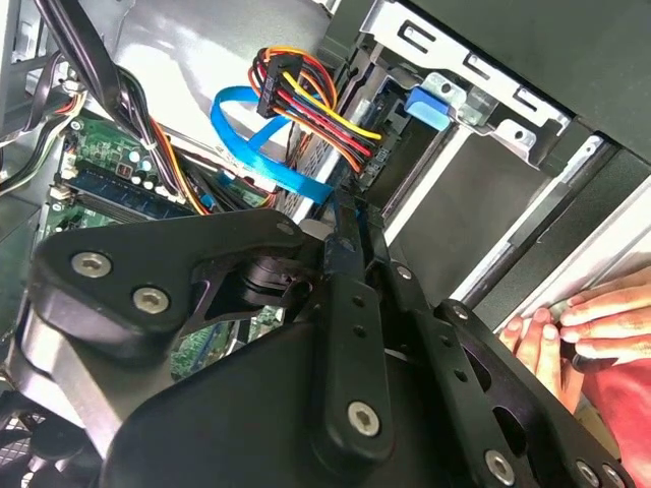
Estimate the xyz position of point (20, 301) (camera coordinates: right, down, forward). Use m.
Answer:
(-0.282, 0.056, 0.370)

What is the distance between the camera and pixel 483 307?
181mm

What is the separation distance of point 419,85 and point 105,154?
248 mm

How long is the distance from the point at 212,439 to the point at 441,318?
0.261 ft

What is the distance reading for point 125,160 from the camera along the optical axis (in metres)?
0.298

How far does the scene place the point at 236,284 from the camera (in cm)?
11.2

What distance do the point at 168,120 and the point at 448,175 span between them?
20.9 cm

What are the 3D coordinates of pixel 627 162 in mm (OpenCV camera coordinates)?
(112, -29, 147)

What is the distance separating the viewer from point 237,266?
106 millimetres

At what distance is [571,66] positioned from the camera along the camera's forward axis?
0.129 metres

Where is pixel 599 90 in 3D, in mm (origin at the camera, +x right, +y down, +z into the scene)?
(92, -50, 133)

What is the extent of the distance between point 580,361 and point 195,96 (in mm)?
422

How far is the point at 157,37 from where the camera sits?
10.72 inches

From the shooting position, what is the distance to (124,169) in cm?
29.8

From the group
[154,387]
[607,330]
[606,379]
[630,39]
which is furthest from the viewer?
[606,379]

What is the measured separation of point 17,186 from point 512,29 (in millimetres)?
337

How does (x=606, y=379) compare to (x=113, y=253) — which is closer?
(x=113, y=253)

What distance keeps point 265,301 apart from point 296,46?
0.732ft

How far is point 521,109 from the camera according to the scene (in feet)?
0.461

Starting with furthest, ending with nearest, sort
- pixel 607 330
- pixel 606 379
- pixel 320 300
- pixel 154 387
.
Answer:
pixel 606 379
pixel 607 330
pixel 320 300
pixel 154 387

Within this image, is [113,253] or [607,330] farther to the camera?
[607,330]

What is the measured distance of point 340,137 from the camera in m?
0.155

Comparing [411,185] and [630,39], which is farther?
[411,185]
